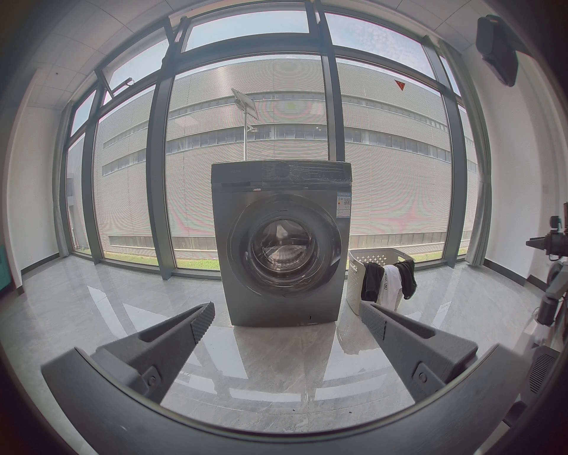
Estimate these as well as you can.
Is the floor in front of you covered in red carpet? No, the floor is shiny grey tile.
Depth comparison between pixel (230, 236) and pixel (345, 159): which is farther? Pixel (345, 159).
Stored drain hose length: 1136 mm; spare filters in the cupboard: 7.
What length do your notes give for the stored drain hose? 1136 mm
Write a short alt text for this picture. Washing machine by tall windows, seen past gripper jaws
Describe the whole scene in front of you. A dark front-loading washing machine stands on a glossy floor, with a light basket holding black and white cloth beside it. Behind them, tall windows look out on a large pale building. My two dark gripper fingers reach in from the bottom of the view.
